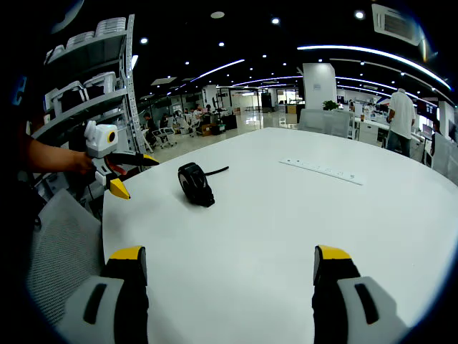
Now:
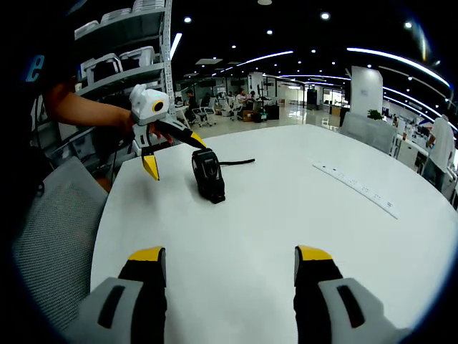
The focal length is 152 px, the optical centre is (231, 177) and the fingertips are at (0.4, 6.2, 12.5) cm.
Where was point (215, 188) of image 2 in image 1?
[205, 194]
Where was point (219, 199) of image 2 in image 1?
[210, 203]
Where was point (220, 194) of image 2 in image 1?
[210, 198]
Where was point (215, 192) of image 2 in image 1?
[205, 197]
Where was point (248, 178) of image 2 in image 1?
[228, 182]
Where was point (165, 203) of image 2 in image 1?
[161, 215]
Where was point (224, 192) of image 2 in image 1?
[213, 196]
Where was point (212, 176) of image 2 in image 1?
[201, 185]
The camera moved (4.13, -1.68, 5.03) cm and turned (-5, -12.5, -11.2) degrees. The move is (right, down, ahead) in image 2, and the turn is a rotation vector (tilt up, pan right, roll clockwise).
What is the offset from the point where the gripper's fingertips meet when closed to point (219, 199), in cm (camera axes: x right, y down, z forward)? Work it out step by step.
Match in image 1: (210, 203)
Lens distortion: small
With the camera's turn undone = (210, 203) rotated by (5, 12.5, 11.2) degrees = (240, 188)
Shift in x = 240 − 219 = 21 px
Pixels from centre = 240 − 231 = 9 px
Depth = (focal length × move right − pixels from centre × move ahead) ÷ shift = (152 × 4.13 − 9 × 5.03) ÷ 21 = (627.76 − 45.27) ÷ 21 = 582.49 ÷ 21 = 27.7 cm
Right of the camera = (x − centre x) × depth ÷ focal length = (219 − 231) × 27.7 ÷ 152 = -2.2 cm
Down from the camera = (y − centre y) × depth ÷ focal length = (199 − 177) × 27.7 ÷ 152 = 4.0 cm
From the fingertips = (right, down, depth) − fingertips = (-2.2, 4.0, 27.7) − (0.4, 6.2, 12.5) = (-2.6, -2.2, 15.2) cm
If I closed now, would that point be between the fingertips? no
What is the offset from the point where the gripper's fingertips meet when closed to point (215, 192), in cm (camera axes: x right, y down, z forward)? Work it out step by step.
Match in image 1: (205, 197)
Lens distortion: small
With the camera's turn undone = (205, 197) rotated by (5, 12.5, 11.2) degrees = (236, 181)
Shift in x = 236 − 215 = 21 px
Pixels from centre = 236 − 231 = 5 px
Depth = (focal length × move right − pixels from centre × move ahead) ÷ shift = (152 × 4.13 − 5 × 5.03) ÷ 21 = (627.76 − 25.15) ÷ 21 = 602.61 ÷ 21 = 28.7 cm
Right of the camera ≈ -3.2 cm
Down from the camera ≈ 2.9 cm
From the fingertips = (right, down, depth) − fingertips = (-3.2, 2.9, 28.7) − (0.4, 6.2, 12.5) = (-3.6, -3.3, 16.2) cm
If I closed now, would that point be between the fingertips? no
